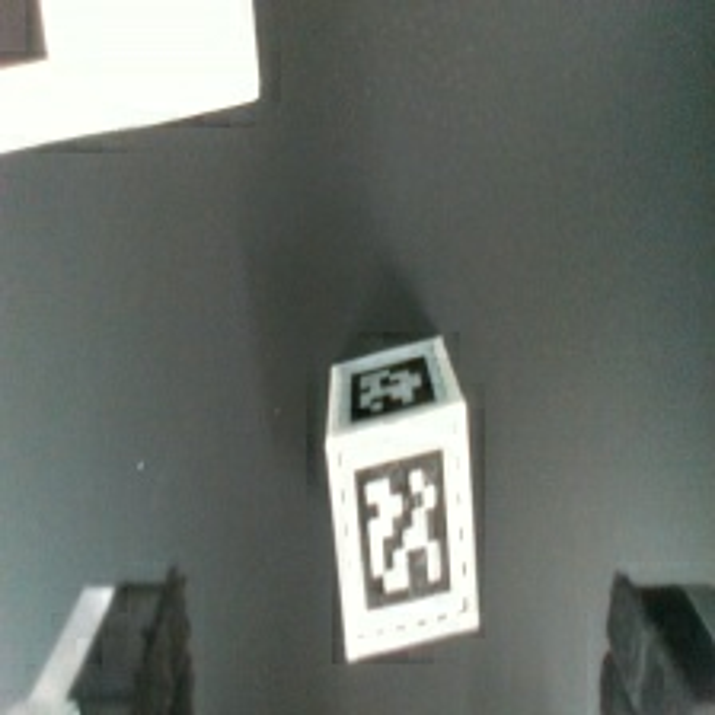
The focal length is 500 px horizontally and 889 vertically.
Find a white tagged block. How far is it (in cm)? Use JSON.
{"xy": [397, 432], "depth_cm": 10.9}
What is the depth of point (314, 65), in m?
0.126
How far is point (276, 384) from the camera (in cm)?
13.8
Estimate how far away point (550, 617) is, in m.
0.152
